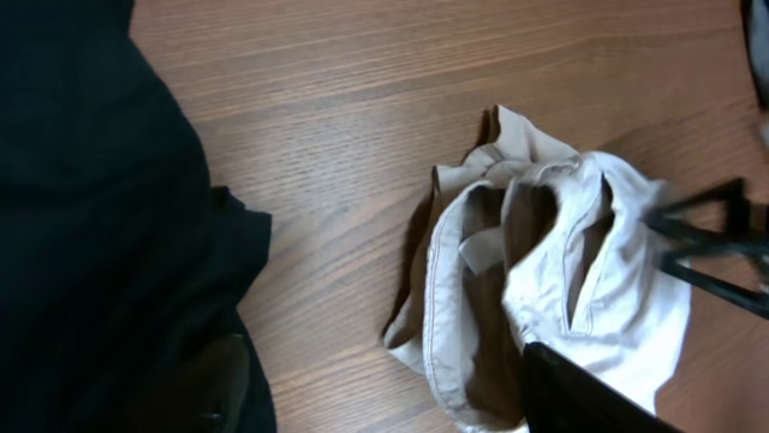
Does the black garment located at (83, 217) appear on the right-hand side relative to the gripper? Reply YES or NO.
NO
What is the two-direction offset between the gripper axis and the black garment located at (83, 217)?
left: 20.4 cm / down: 4.2 cm
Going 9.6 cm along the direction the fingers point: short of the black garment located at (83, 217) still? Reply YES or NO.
YES
